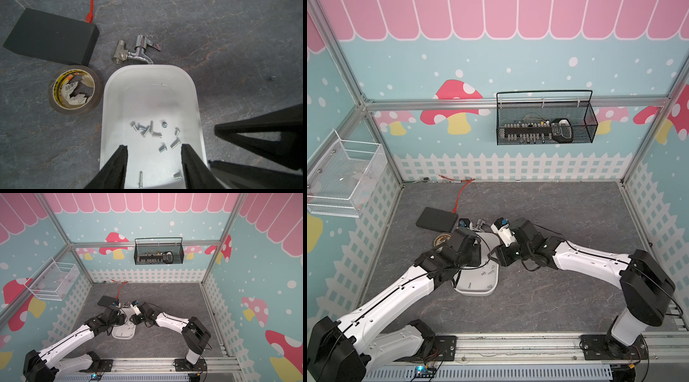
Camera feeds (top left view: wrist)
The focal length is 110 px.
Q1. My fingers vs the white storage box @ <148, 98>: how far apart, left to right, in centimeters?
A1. 1.1 cm to the left

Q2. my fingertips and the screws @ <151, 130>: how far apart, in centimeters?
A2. 13.5 cm

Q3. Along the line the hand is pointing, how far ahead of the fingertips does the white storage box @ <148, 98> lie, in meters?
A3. 0.150 m

